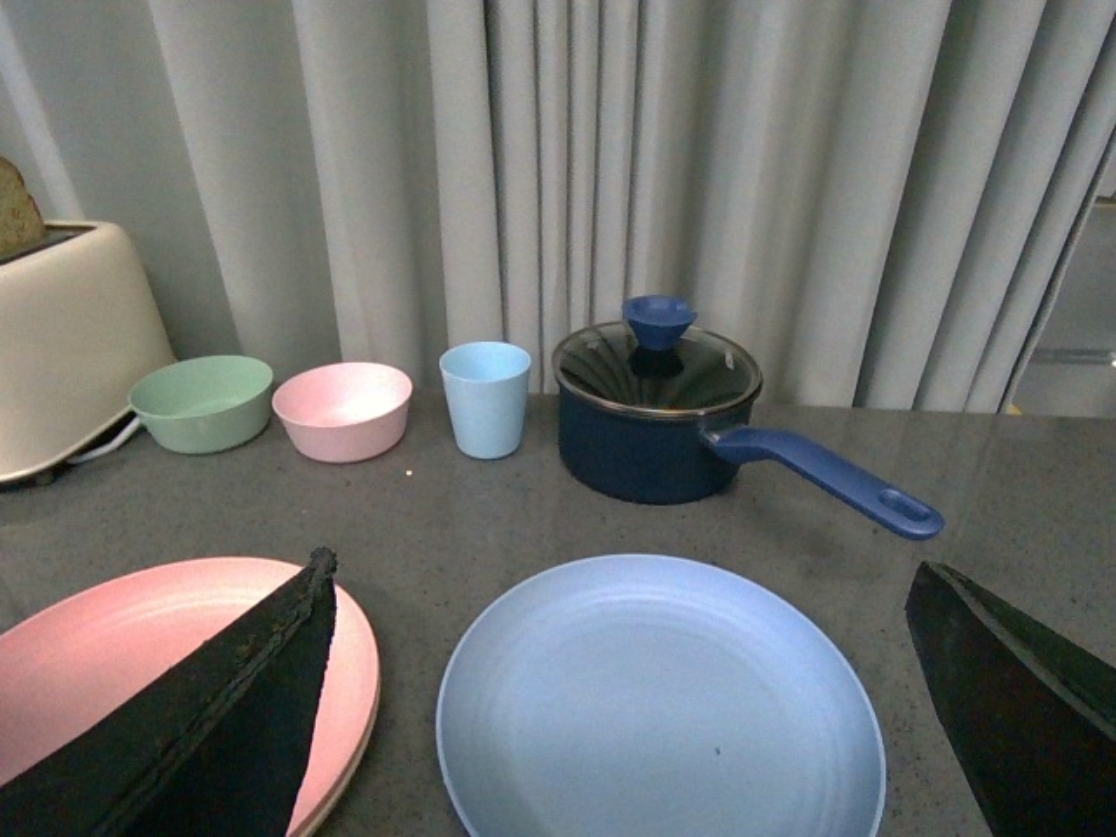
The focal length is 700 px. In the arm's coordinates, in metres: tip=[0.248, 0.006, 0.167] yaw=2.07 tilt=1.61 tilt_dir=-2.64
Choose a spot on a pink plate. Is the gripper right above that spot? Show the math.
Pink plate: at (82, 654)
Where the gripper would land: below the picture
Offset right in the picture ≈ -0.289 m
Offset up in the picture ≈ 0.210 m
Picture right, in the arm's axes = (cos(yaw), sin(yaw)) = (cos(2.07), sin(2.07)) = (-0.479, 0.878)
Picture up, in the arm's axes = (-sin(yaw), cos(yaw)) = (-0.878, -0.479)
Move = offset right * picture right + offset up * picture up = -0.289 * (-0.479, 0.878) + 0.210 * (-0.878, -0.479) = (-0.046, -0.354) m
Goal = tip + move = (0.248, 0.006) + (-0.046, -0.354) = (0.202, -0.348) m
Length of the move = sqrt((-0.046)^2 + (-0.354)^2) = 0.357 m
Lined up (within 0.02 m)? 0.357 >= 0.02, so no
